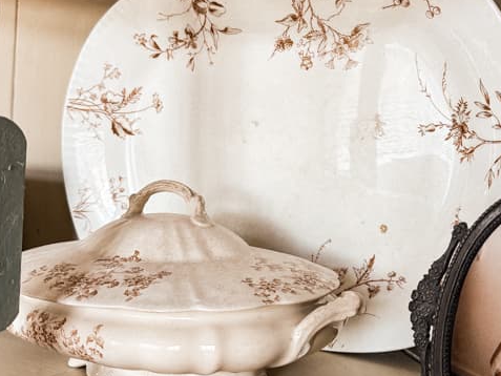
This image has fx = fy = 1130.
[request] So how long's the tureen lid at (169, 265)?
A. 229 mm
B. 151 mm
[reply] A.
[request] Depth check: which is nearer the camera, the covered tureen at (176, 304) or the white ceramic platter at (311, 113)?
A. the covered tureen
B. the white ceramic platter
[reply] A.
